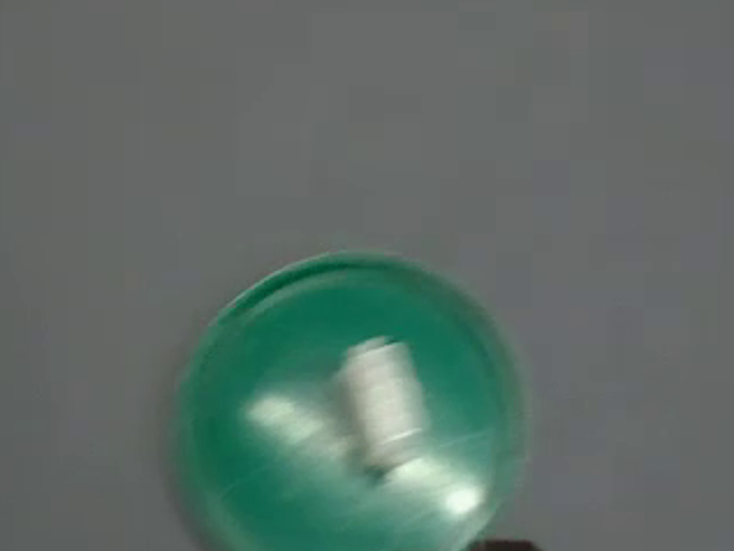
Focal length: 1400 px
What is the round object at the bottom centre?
a green lid or shallow dish

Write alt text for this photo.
A blurry photo of a small white block on a shiny, round green lid or dish against a plain grey surface.

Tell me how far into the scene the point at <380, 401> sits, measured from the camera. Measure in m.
0.366

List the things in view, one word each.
disc, block, surface

